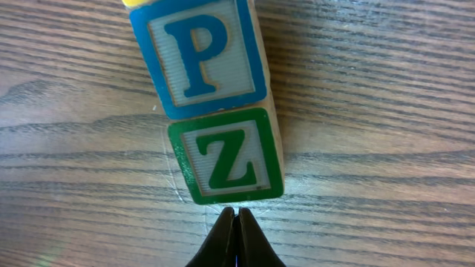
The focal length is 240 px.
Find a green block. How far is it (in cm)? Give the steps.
Position in the image: (223, 143)
Edge pixels: (181, 169), (276, 150)
Size in the image = sqrt((276 - 181)^2 + (169 - 150)^2) = 97 px
Real size: about 3.0 cm
Depth = focal length * real size / size in the image = 240 * 3.0 / 97 = 7.4 cm
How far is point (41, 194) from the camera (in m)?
0.133
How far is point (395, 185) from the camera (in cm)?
9.9
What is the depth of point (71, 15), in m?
0.091
